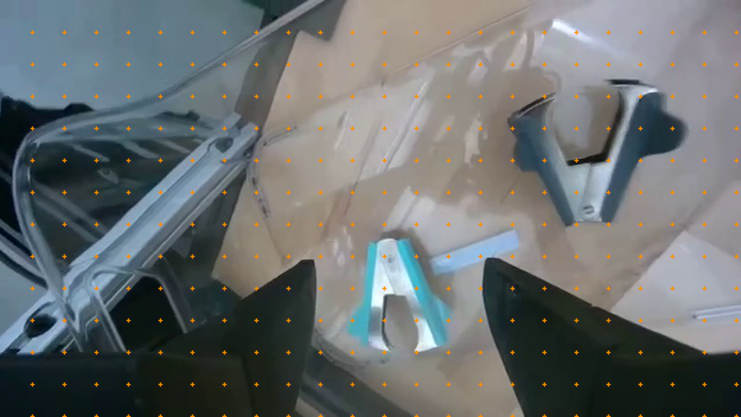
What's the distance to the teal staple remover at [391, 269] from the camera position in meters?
0.186
